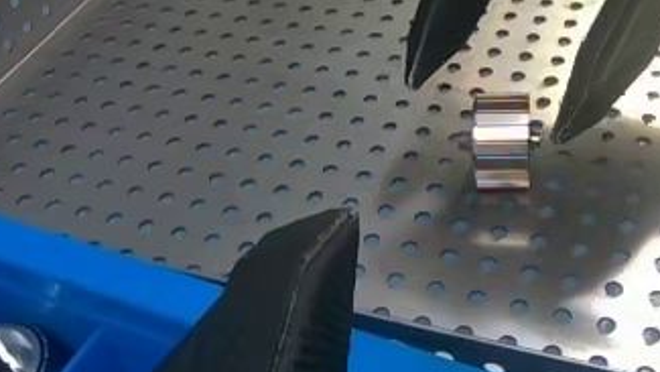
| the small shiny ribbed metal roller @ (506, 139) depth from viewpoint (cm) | 29 |
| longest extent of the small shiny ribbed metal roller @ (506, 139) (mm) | 35 |
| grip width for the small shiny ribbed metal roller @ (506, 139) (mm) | 24 |
